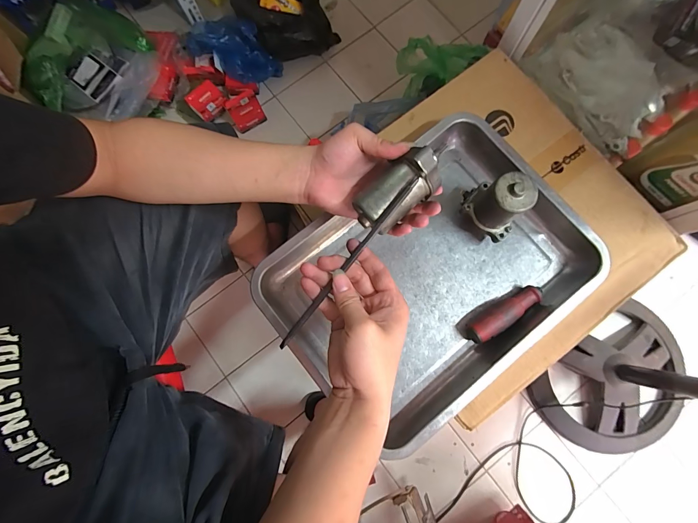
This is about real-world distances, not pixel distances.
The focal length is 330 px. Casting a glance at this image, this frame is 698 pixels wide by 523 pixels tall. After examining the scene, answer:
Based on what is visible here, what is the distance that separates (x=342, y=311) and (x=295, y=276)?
6.80 inches

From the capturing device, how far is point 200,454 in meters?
0.388

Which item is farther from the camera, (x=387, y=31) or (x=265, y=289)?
(x=387, y=31)

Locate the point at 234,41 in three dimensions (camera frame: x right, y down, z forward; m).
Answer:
(-0.322, -0.618, 0.915)

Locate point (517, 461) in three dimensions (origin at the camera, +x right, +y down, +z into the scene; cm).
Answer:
(42.6, 50.5, 82.3)

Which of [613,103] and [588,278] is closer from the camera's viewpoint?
[588,278]

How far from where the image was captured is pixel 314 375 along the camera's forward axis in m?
0.399

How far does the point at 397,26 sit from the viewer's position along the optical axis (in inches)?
40.90

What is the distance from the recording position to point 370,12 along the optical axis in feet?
3.447

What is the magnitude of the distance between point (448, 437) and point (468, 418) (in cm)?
48.5

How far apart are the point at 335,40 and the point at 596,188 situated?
0.899 m

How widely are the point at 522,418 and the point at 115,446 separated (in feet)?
2.875

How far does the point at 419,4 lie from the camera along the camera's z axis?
1.044 meters

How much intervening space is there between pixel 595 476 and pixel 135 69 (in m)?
1.569

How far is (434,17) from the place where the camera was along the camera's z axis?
103.9 centimetres

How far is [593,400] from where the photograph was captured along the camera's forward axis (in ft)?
2.638

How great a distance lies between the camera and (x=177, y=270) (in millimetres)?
445

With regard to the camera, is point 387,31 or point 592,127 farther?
point 387,31

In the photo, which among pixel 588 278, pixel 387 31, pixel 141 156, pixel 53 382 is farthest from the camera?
pixel 387 31

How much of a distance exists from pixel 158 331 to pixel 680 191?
2.445 ft

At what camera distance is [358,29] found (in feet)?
3.414

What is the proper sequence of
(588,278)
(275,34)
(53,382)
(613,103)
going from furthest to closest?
(275,34) > (613,103) > (588,278) > (53,382)

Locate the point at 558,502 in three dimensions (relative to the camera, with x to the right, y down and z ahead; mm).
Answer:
(519, 598, 806)
